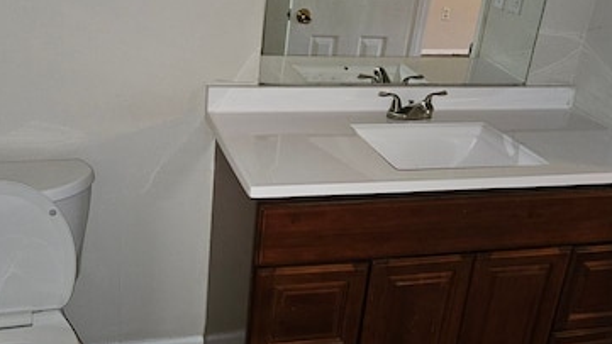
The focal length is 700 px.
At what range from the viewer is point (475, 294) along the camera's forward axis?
192cm

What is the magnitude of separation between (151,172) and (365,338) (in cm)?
80

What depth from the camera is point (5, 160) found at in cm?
196

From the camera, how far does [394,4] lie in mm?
2219

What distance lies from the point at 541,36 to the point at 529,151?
0.53m

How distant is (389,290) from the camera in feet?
5.98

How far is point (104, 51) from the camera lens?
1.92m

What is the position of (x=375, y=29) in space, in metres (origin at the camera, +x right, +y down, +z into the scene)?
(0.22, -0.45, 2.23)

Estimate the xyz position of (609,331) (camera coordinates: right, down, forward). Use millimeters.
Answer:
(917, 482, 2131)

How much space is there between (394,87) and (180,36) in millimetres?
694

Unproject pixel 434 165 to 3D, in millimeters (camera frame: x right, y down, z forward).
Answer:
(400, -21, 2185)

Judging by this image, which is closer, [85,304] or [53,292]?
[53,292]

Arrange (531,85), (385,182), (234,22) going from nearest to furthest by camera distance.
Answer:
(385,182) → (234,22) → (531,85)

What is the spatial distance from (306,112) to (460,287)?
2.28ft

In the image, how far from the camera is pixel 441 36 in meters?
2.32

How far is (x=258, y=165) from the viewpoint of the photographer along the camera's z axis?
171 centimetres

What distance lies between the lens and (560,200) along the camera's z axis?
1879 millimetres

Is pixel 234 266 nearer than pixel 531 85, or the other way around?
pixel 234 266

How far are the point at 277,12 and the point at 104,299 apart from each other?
41.5 inches

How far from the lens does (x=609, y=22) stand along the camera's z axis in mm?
2249

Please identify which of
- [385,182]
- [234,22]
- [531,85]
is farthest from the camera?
[531,85]

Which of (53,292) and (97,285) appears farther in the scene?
(97,285)

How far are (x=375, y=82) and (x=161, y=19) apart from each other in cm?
70
